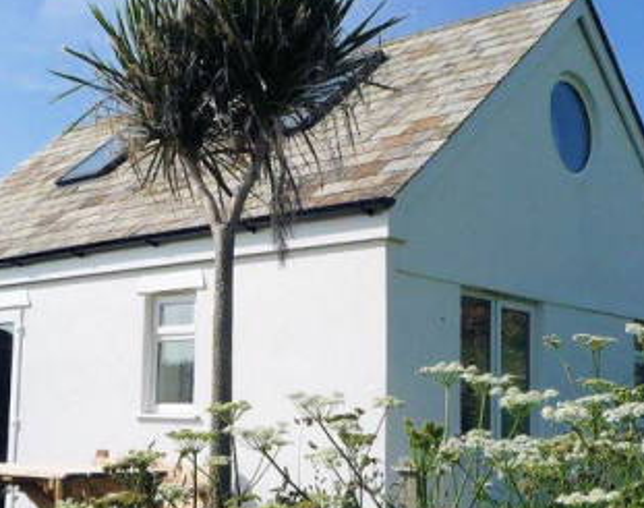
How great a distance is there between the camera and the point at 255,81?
25.6 feet

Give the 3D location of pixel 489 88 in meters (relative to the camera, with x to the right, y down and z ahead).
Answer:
(1.74, -1.73, 10.42)

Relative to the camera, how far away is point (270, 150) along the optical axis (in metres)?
8.02

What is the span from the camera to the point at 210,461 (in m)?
4.48

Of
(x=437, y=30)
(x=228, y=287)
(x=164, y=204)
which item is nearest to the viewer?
(x=228, y=287)

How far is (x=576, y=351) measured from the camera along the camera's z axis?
11834 mm

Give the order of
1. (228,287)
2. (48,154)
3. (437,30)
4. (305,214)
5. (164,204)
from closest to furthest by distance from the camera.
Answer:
(228,287), (305,214), (164,204), (437,30), (48,154)

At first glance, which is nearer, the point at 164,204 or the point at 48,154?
the point at 164,204

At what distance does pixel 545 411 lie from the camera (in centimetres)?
498

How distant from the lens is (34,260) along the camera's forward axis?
1195 centimetres

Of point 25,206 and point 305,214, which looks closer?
point 305,214

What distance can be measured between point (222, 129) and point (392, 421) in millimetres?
2969

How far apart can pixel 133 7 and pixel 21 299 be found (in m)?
5.41

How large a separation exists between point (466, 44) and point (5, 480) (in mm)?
7335

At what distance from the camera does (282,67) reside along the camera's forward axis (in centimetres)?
781

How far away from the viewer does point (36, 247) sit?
12023mm

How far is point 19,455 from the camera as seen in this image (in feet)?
39.1

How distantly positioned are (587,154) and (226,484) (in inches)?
297

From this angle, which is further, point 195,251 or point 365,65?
point 195,251

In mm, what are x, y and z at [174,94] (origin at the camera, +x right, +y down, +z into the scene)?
(-1187, -1285, 7857)

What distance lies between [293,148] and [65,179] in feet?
15.1

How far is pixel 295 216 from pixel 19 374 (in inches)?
214

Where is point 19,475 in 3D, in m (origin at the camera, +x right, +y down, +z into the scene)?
(-2.60, 1.90, 8.17)
